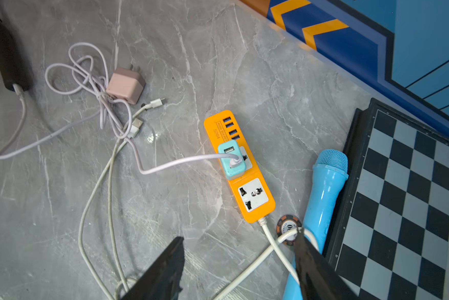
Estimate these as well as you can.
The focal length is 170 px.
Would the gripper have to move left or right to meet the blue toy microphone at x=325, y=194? With the gripper as reference, the blue toy microphone at x=325, y=194 sits to the right.
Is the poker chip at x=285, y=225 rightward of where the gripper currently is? yes
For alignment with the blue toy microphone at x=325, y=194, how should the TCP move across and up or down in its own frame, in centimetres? In the gripper's own frame, pointing the fingers straight at the blue toy microphone at x=325, y=194 calls for a shift of 12.1 cm right and 7.9 cm down.
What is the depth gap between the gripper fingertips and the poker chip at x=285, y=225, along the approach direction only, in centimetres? Only counting the approach direction, the poker chip at x=285, y=225 is forward of the fingertip plane by 12.4 cm.
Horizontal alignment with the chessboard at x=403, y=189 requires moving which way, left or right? To grasp the chessboard at x=403, y=189, the jaws have to slide right.
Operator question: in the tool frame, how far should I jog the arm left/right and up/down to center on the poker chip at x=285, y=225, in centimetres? Aligning the claw with the poker chip at x=285, y=225 in the tool frame takes 6.8 cm right and 13.0 cm down.
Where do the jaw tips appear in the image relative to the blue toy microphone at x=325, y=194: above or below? The jaw tips appear below the blue toy microphone at x=325, y=194 in the image.
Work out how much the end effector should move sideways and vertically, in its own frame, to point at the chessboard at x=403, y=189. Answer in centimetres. The sideways and vertical offset from the gripper's axis to the chessboard at x=403, y=189 is 24.6 cm right and 8.1 cm down.
